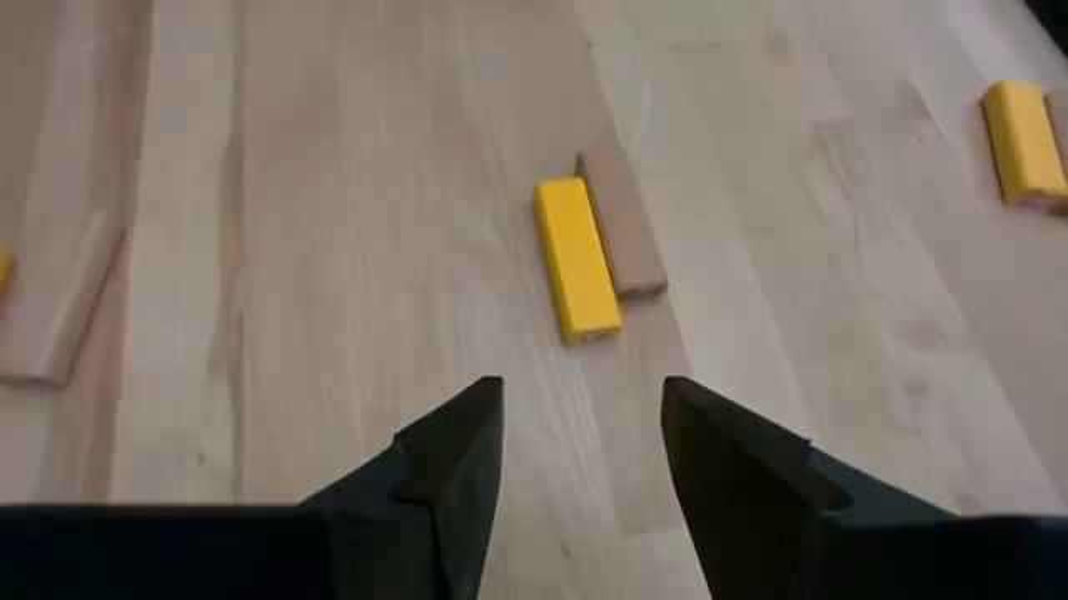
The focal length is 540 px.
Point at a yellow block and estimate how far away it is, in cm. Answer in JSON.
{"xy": [588, 309], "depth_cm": 22.8}
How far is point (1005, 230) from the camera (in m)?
0.28
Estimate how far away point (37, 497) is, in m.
0.20
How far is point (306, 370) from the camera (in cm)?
22.3
